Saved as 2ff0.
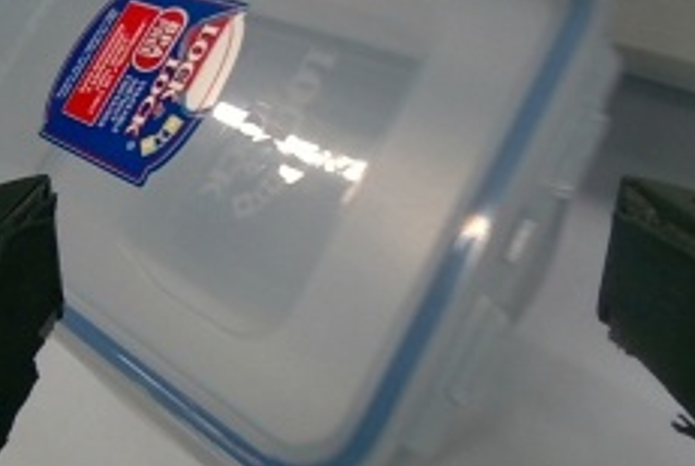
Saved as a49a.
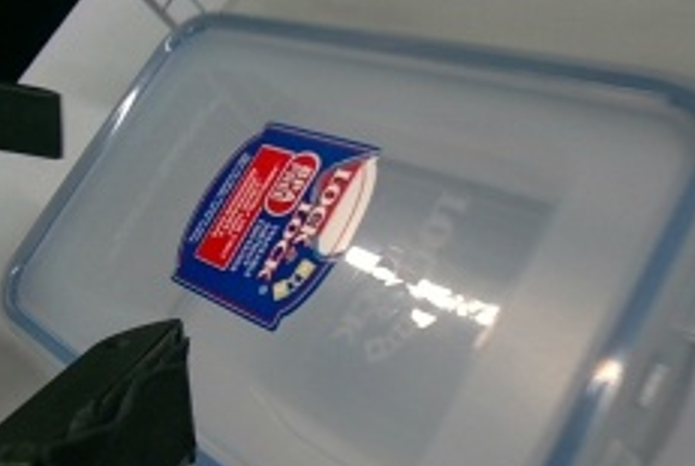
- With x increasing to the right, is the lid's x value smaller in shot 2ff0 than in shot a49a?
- yes
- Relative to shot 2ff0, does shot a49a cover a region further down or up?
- up
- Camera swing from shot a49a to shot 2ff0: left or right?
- right
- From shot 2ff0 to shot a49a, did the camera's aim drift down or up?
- up
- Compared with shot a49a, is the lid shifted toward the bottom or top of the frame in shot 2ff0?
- top
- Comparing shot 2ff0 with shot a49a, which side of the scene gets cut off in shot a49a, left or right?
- right
